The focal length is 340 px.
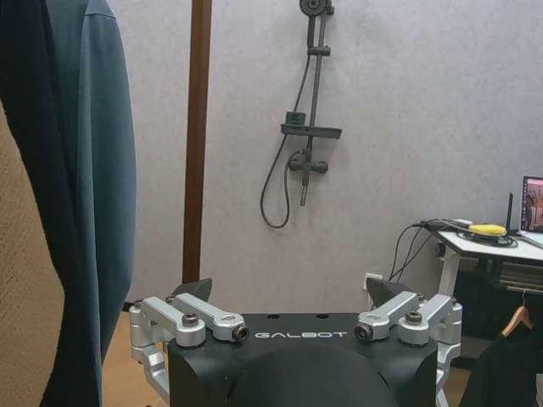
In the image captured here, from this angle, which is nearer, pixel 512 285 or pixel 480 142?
pixel 512 285

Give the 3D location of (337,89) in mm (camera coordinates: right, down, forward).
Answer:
(306, -569, 1601)

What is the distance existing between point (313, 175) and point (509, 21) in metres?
1.079

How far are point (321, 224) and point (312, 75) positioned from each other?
28.69 inches

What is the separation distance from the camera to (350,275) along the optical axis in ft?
5.685

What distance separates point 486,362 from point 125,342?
1.543 metres

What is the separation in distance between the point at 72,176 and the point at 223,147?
1.344m

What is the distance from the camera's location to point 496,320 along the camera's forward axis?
1.434 m

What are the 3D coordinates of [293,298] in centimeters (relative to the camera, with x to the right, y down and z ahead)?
(10.6, 48.4, 179.7)

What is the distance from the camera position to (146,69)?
5.663 ft

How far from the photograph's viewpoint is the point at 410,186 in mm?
1620

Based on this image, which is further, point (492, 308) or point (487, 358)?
point (492, 308)

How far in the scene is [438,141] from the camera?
5.148 feet

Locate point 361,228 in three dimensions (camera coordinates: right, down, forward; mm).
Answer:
(445, 103, 1686)

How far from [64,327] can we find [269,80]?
1498 mm

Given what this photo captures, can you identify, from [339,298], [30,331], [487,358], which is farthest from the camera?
[339,298]

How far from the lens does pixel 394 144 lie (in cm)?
160.1

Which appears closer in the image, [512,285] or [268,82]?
[512,285]

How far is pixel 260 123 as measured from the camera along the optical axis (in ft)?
5.510

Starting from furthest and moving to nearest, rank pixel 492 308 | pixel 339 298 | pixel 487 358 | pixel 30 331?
pixel 339 298
pixel 492 308
pixel 487 358
pixel 30 331

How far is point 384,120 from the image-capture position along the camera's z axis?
5.220ft

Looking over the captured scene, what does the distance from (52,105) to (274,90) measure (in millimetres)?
1394

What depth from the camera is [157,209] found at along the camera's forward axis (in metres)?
1.834
